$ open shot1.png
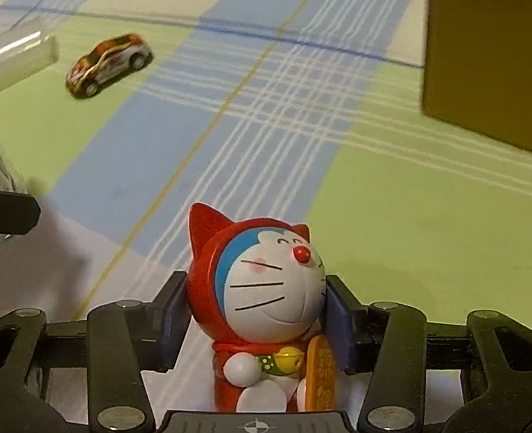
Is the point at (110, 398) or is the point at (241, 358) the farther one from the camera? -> I think the point at (241, 358).
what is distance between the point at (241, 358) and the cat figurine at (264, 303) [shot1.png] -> They're about 0.6 inches apart.
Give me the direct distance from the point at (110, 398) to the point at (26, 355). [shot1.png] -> Straight line: 0.8 inches.
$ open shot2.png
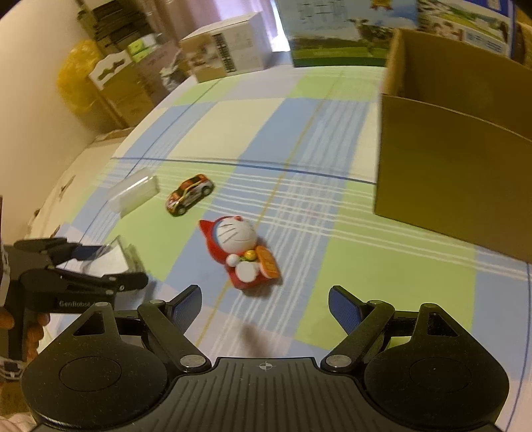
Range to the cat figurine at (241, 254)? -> Close to 8.0 inches.
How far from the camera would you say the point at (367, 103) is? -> Around 12.9 inches.
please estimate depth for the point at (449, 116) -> The depth is 4.2 inches.
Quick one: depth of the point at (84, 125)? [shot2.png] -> 49.8 inches or so.
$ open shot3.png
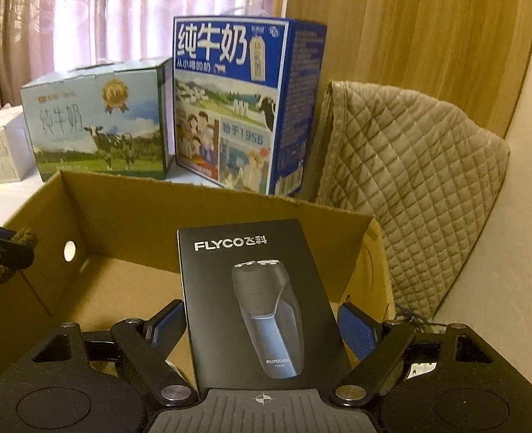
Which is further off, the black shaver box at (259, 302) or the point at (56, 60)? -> I think the point at (56, 60).
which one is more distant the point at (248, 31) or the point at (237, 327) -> The point at (248, 31) is further.
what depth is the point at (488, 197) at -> Approximately 19.6 inches.
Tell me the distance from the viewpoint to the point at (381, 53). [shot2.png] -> Roughly 14.4 inches from the viewpoint.
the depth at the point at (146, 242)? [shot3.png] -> 12.4 inches.
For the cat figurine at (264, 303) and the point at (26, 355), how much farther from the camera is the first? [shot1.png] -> About 1.8 inches further away.
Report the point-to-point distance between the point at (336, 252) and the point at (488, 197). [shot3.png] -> They're about 18.1 inches apart.
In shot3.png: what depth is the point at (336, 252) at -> Close to 11.1 inches.
